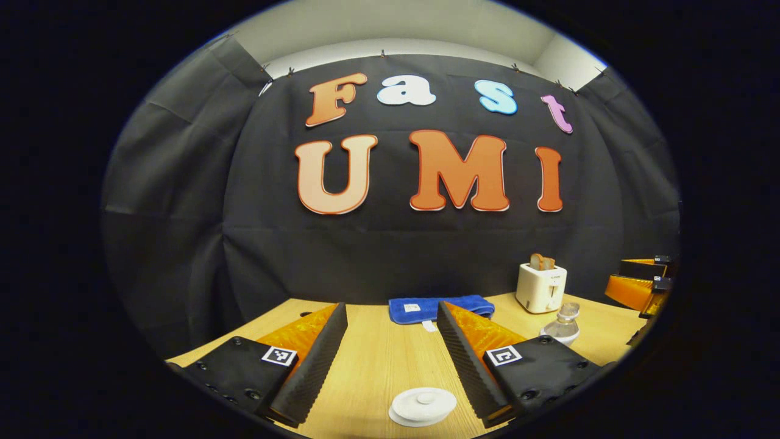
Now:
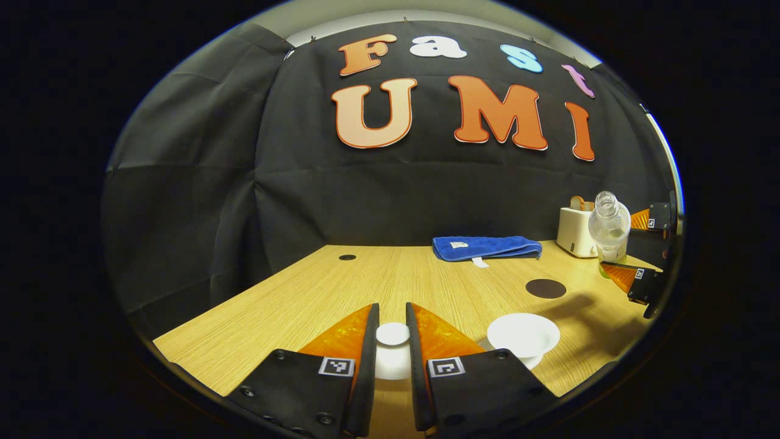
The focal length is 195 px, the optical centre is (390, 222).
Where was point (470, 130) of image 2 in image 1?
[426, 196]
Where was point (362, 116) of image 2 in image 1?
[322, 179]
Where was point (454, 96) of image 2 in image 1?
[414, 156]
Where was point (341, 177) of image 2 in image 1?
[301, 239]
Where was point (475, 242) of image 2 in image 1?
[428, 305]
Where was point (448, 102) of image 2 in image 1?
[407, 163]
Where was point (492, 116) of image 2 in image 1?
[451, 178]
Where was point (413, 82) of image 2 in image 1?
[373, 140]
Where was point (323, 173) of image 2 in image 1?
[285, 233]
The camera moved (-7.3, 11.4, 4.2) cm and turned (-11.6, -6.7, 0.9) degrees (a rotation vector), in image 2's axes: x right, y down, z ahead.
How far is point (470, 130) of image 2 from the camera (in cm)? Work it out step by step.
Match in image 1: (426, 196)
Lens distortion: too large to triangulate
Depth by eye ≈ 53.9 cm
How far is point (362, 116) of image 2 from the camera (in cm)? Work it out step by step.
Match in image 1: (322, 179)
Lens distortion: too large to triangulate
Depth by eye ≈ 57.9 cm
